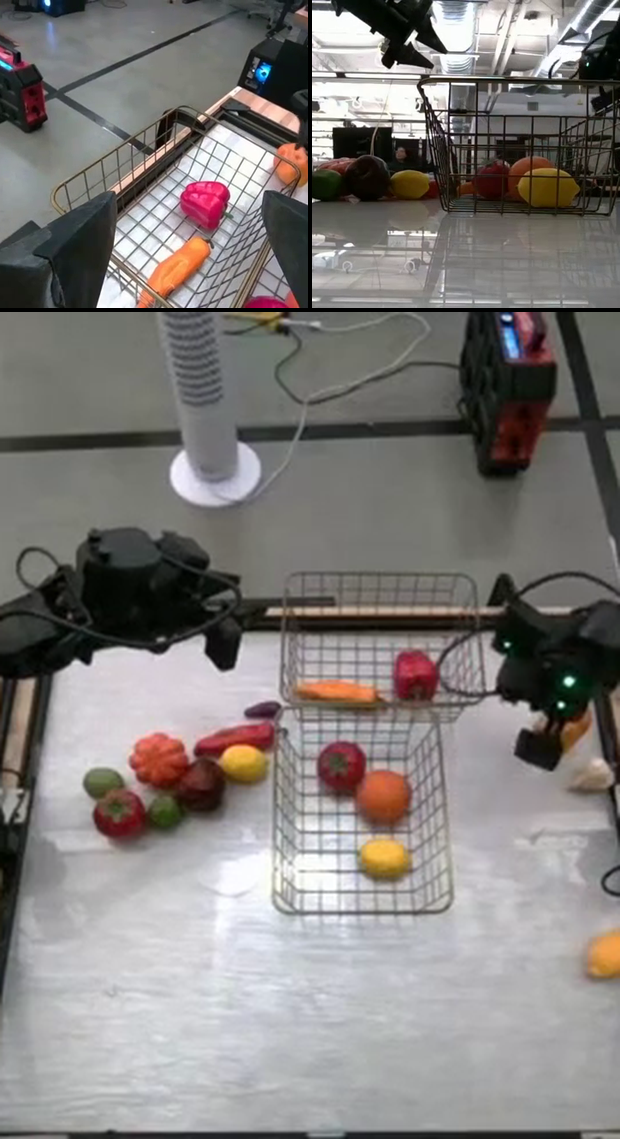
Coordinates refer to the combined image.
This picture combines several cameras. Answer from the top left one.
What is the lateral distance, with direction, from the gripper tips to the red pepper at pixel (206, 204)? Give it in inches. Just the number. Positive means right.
2.1
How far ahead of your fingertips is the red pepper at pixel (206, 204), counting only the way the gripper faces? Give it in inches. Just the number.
10.8
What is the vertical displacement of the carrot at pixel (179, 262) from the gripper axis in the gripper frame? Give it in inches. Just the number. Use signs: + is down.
7.7
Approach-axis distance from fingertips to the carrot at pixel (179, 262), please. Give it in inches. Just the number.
7.6
